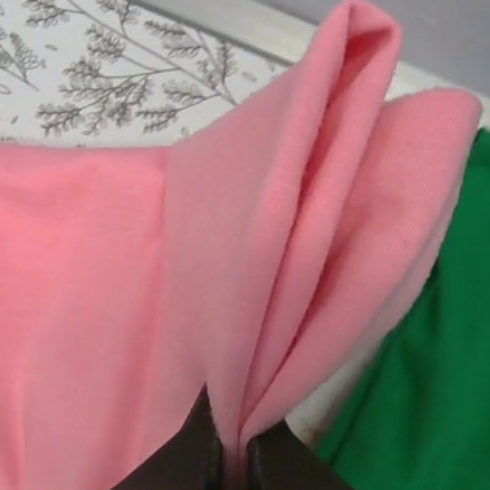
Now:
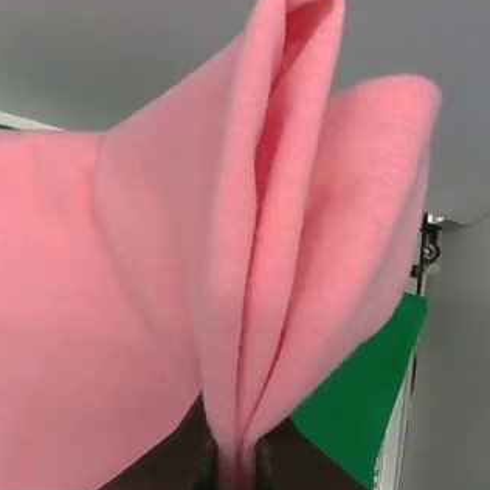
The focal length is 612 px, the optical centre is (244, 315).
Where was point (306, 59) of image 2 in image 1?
moved
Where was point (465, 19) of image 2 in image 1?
out of view
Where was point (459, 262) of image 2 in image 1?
out of view
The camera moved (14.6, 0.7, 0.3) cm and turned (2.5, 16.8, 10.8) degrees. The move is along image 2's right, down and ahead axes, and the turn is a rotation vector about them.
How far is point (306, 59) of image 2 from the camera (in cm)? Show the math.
Match in image 1: it moved, so can't triangulate
Depth by eye: about 11.2 cm
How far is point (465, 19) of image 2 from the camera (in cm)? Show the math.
Match in image 1: out of view, so can't triangulate
Depth by eye: about 20.3 cm
